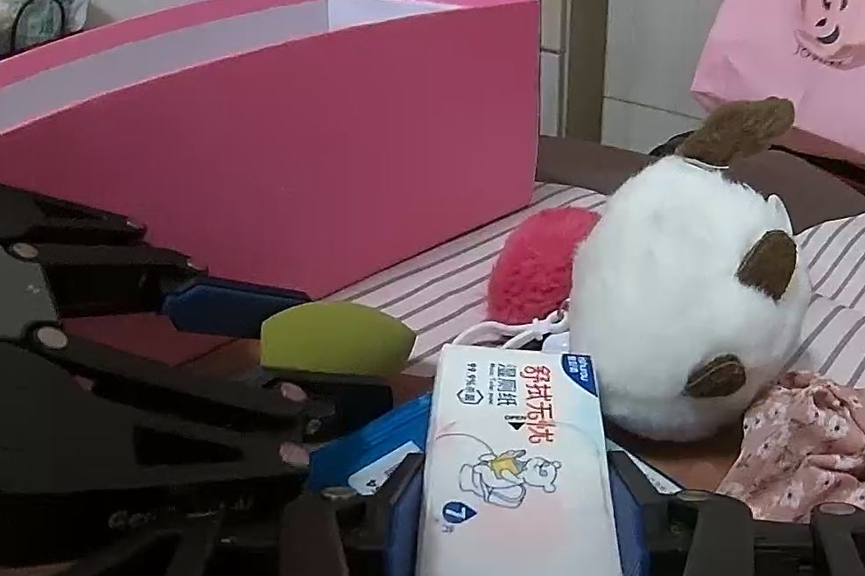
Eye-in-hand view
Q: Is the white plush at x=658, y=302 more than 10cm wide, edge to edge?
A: No.
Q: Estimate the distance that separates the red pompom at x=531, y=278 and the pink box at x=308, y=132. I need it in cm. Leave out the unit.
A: 9.9
